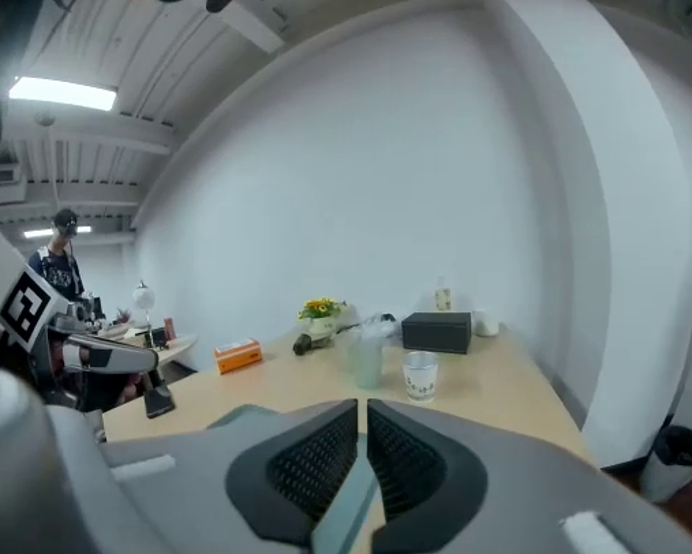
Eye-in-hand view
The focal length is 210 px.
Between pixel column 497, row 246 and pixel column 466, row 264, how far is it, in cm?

15 cm

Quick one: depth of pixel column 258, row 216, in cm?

129 cm

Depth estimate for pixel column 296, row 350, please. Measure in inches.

27 in

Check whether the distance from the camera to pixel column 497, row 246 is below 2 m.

Yes

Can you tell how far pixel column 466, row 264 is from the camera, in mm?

778 mm

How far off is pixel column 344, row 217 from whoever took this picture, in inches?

40 in

